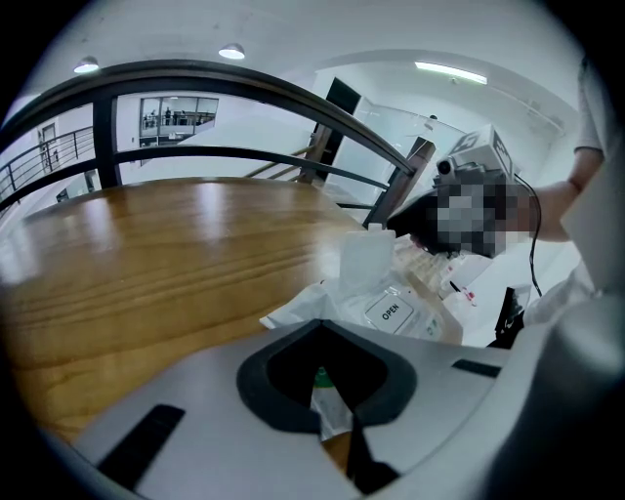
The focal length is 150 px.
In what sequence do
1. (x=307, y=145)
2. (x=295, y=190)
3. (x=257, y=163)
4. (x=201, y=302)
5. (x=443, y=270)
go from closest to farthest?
(x=201, y=302) → (x=295, y=190) → (x=257, y=163) → (x=307, y=145) → (x=443, y=270)

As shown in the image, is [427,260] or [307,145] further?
[427,260]

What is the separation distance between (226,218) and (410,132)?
386.7 centimetres

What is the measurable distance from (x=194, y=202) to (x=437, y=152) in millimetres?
3605

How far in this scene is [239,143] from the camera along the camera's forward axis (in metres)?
1.37

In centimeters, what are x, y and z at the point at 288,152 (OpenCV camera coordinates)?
(-38.9, -134.6, 180.8)

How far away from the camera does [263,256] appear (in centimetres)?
18.6

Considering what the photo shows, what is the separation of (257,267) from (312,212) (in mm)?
204

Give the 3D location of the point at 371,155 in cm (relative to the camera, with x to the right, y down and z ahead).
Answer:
(130.9, -225.4, 305.8)

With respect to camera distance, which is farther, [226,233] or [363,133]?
[363,133]

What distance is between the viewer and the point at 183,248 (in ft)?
0.47

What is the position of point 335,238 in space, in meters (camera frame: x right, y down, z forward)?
(0.036, -0.022, 0.283)

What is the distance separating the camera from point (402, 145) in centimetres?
252.2

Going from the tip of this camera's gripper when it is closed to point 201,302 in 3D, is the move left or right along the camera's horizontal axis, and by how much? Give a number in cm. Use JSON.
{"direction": "left", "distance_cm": 11.8}

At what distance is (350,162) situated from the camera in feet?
11.43

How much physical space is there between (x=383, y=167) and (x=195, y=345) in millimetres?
3830

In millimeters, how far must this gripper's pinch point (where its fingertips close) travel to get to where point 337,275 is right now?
103

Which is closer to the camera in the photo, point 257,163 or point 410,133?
point 257,163

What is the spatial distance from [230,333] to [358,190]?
4.04m

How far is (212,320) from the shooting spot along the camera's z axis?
109mm

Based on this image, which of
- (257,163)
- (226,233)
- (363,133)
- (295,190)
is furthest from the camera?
(257,163)

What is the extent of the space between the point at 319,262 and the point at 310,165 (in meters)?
0.49

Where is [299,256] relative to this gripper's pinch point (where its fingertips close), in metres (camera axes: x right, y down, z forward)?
(-0.033, -0.044, 0.101)

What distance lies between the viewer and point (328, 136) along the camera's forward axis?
1.83 meters

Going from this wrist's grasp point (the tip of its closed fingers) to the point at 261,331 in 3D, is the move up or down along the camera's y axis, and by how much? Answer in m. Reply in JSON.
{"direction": "down", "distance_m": 0.021}

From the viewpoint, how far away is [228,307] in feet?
0.41

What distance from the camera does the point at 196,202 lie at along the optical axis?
0.21 meters
